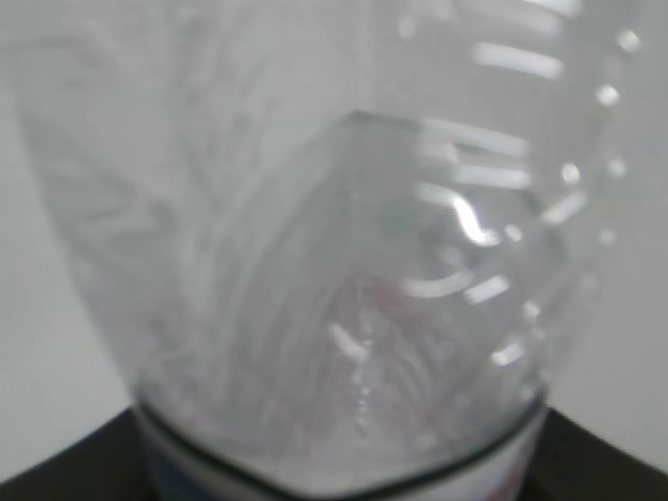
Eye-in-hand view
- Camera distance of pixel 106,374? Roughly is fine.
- About 38 centimetres
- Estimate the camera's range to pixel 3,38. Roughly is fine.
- About 27 centimetres
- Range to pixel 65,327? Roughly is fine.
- About 34 centimetres
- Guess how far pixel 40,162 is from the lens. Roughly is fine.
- About 30 centimetres
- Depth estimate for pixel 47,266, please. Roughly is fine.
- About 32 centimetres
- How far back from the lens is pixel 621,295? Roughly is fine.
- About 32 centimetres
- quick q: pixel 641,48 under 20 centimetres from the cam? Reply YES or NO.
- NO
